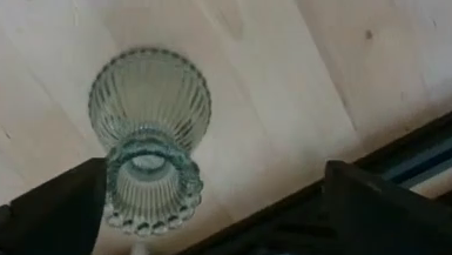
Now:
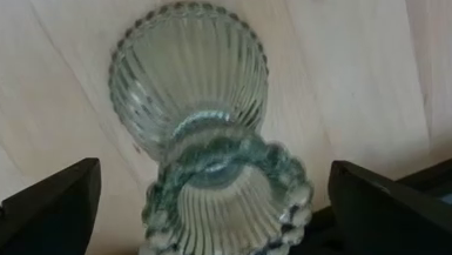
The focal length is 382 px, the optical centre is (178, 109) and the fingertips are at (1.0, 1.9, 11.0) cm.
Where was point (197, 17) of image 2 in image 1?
[147, 59]
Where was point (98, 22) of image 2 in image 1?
[77, 72]
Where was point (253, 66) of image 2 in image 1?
[193, 91]
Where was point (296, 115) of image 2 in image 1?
[241, 126]
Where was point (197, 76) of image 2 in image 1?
[148, 102]
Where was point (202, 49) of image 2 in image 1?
[151, 82]
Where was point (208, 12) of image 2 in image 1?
[155, 54]
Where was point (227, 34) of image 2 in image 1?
[169, 69]
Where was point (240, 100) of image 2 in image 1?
[179, 117]
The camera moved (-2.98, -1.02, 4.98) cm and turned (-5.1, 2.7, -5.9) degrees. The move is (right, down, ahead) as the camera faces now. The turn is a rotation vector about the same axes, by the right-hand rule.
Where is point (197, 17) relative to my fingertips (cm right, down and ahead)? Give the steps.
In image 1: (147, 59)
Lens distortion: small
With the camera's turn undone = (147, 59) rotated by (5.1, -2.7, 5.9) degrees = (135, 20)
Parallax in x = 135 - 197 = -62 px
Pixels from centre = 135 - 178 = -43 px
Depth = (focal length * move right - pixels from centre * move ahead) / parallax = (382 * (-2.98) - (-43) * 4.98) / (-62) = (-1138.36 - (-214.14)) / (-62) = -924.22 / (-62) = 14.9 cm
Right of the camera = (x - centre x) * depth / focal length = (197 - 178) * 14.9 / 382 = 0.7 cm
Down from the camera = (y - centre y) * depth / focal length = (17 - 109) * 14.9 / 382 = -3.6 cm
Offset = (right, down, depth) - fingertips = (0.7, -3.6, 14.9) - (1.0, 1.9, 11.0) = (-0.3, -5.5, 3.9) cm
Would the fingertips close on that exact spot? no
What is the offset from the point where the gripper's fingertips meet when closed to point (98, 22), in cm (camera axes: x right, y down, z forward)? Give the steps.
In image 1: (77, 72)
Lens distortion: small
With the camera's turn undone = (77, 72) rotated by (5.1, -2.7, 5.9) degrees = (62, 25)
Parallax in x = 62 - 98 = -36 px
Pixels from centre = 62 - 178 = -116 px
Depth = (focal length * move right - pixels from centre * move ahead) / parallax = (382 * (-2.98) - (-116) * 4.98) / (-36) = (-1138.36 - (-577.68)) / (-36) = -560.68 / (-36) = 15.6 cm
Right of the camera = (x - centre x) * depth / focal length = (98 - 178) * 15.6 / 382 = -3.3 cm
Down from the camera = (y - centre y) * depth / focal length = (22 - 109) * 15.6 / 382 = -3.6 cm
Offset = (right, down, depth) - fingertips = (-3.3, -3.6, 15.6) - (1.0, 1.9, 11.0) = (-4.3, -5.5, 4.6) cm
Would the fingertips close on that exact spot? no
